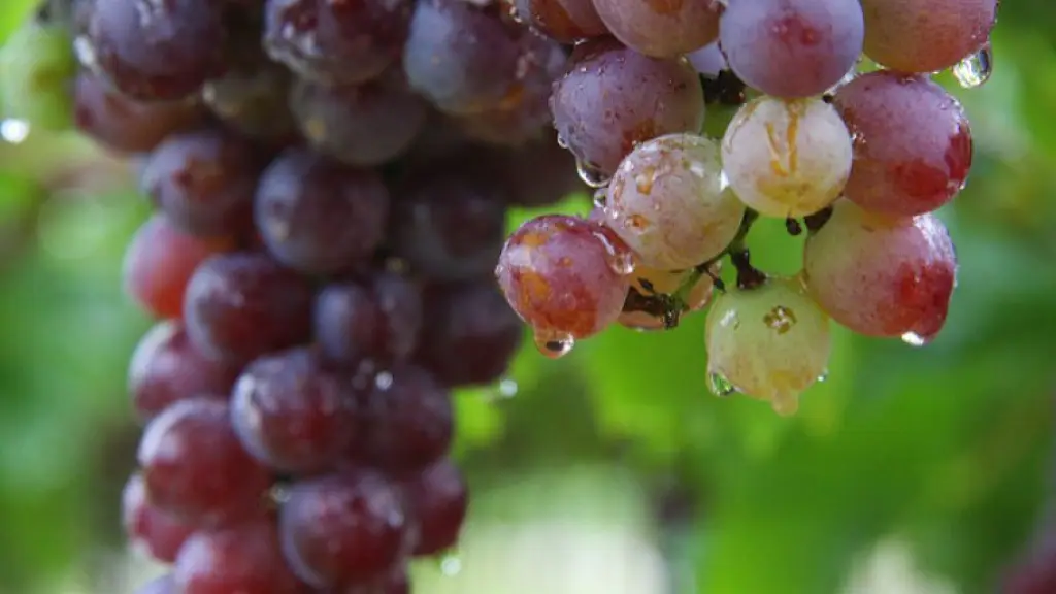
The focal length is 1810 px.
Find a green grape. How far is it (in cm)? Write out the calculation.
Location: (767, 342)
Edge pixels: (765, 281), (779, 414)
Size in the image = sqrt((779 - 765)^2 + (414 - 281)^2) = 134 px
Real size: about 1.7 cm
Depth = focal length * real size / size in the image = 1810 * 1.7 / 134 = 23.0 cm
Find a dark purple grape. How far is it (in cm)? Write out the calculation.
Location: (622, 102)
Edge pixels: (554, 117), (699, 87)
Size in the image = sqrt((699 - 554)^2 + (117 - 87)^2) = 148 px
Real size: about 1.9 cm
Depth = focal length * real size / size in the image = 1810 * 1.9 / 148 = 23.2 cm
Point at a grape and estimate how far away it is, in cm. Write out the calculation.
Location: (882, 272)
Edge pixels: (805, 248), (951, 294)
Size in the image = sqrt((951 - 805)^2 + (294 - 248)^2) = 153 px
Real size: about 1.9 cm
Depth = focal length * real size / size in the image = 1810 * 1.9 / 153 = 22.5 cm
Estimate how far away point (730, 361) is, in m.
0.226
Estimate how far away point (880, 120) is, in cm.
21.7
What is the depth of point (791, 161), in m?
0.206
